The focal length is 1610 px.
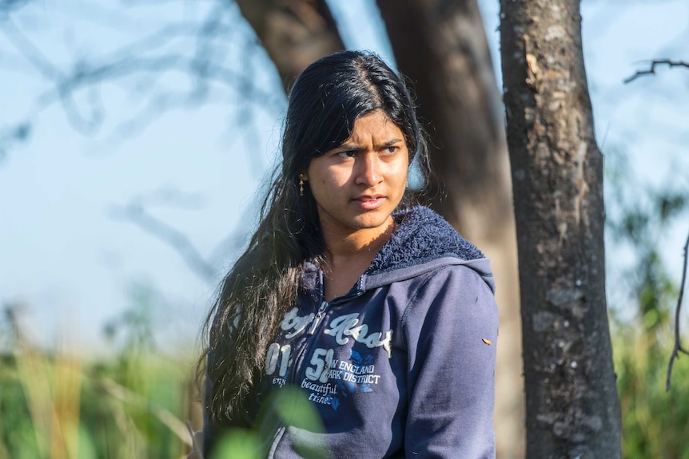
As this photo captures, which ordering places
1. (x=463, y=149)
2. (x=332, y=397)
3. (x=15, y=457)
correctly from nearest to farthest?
(x=15, y=457) < (x=332, y=397) < (x=463, y=149)

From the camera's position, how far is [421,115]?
24.3ft

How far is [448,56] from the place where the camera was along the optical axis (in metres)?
7.33

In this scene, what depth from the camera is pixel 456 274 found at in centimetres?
370

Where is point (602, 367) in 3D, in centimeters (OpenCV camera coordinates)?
(67, 36, 415)

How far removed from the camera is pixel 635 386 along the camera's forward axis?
818 centimetres

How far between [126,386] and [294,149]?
93 cm

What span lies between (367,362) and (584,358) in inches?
29.3

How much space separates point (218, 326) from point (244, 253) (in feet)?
1.05

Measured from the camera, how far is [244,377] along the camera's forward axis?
416 centimetres

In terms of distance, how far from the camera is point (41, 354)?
3467mm

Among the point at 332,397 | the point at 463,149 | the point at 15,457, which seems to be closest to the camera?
the point at 15,457

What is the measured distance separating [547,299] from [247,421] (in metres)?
0.86

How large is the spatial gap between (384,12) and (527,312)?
3435 millimetres

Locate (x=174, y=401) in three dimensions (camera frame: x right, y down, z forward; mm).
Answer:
(-242, 245, 2295)

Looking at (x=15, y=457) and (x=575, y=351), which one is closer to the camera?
(x=15, y=457)

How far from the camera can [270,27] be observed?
25.0 ft

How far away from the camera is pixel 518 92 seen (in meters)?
4.31

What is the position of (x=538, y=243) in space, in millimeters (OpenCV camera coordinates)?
(511, 36, 4242)

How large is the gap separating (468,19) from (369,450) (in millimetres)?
4363

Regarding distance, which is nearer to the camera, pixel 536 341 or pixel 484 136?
pixel 536 341

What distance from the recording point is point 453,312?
3.55m

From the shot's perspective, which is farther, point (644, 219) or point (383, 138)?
point (644, 219)
